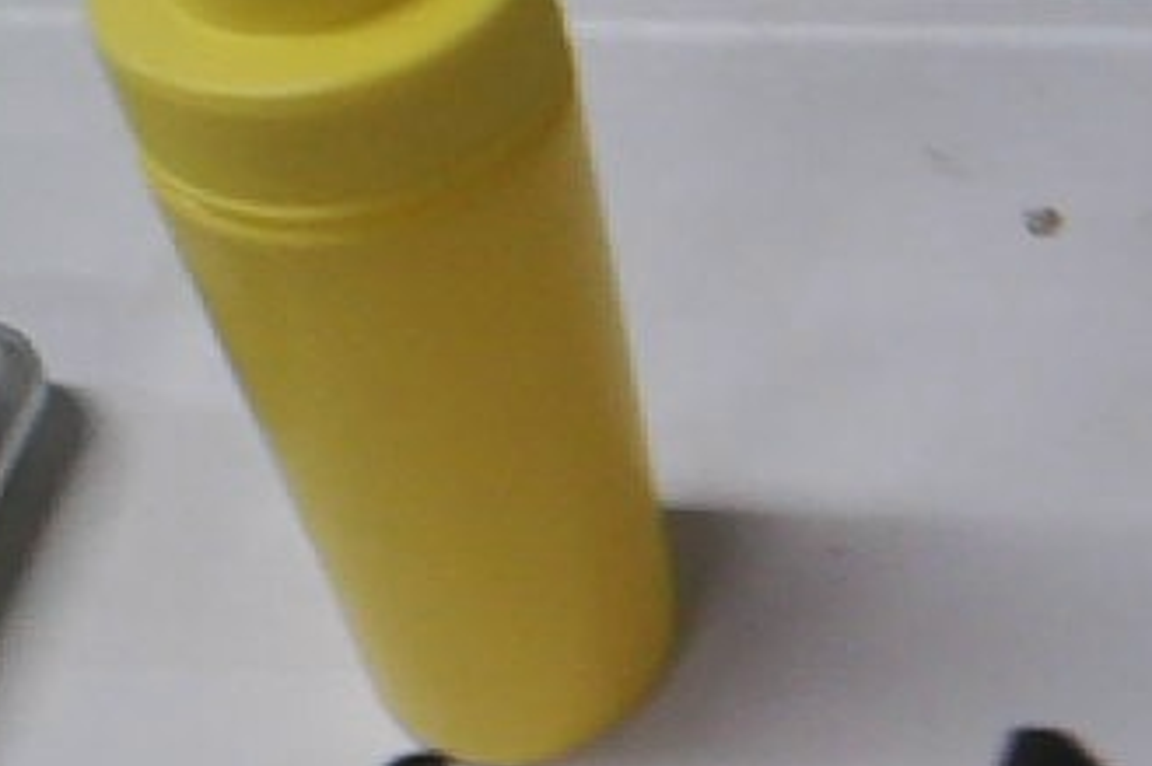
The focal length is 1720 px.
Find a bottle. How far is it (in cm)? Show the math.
Position in the image: (327, 19)
Edge pixels: (185, 252), (585, 147)
Size in the image = sqrt((585 - 185)**2 + (252 - 147)**2) = 414 px
Actual size ~ 5.5 cm
Depth = focal length * actual size / size in the image = 1720 * 5.5 / 414 = 22.9 cm
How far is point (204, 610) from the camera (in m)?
0.358
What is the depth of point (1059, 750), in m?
0.110
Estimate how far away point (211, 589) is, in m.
0.361
